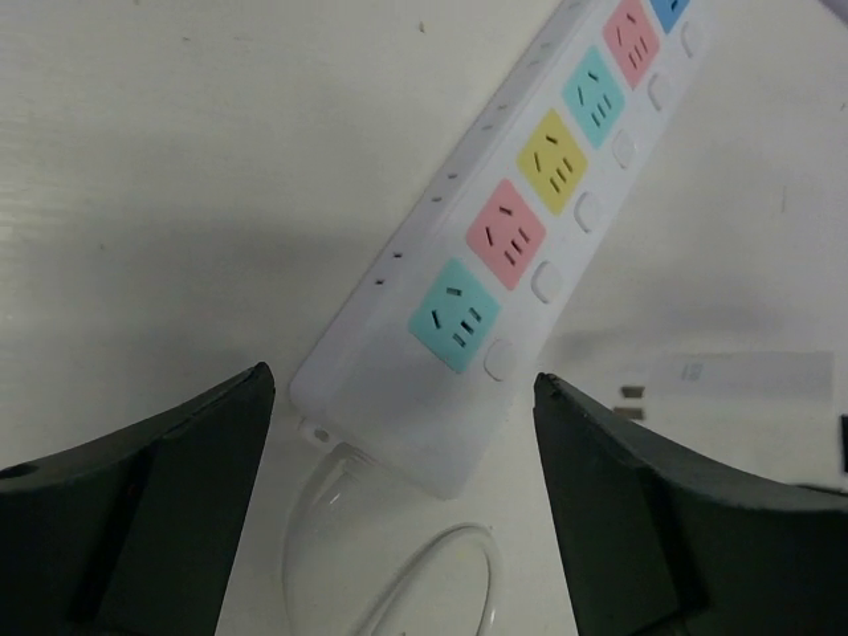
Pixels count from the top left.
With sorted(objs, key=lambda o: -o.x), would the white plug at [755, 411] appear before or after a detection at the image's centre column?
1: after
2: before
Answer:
2: before
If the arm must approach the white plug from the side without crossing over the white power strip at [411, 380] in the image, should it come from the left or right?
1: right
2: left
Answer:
1: right
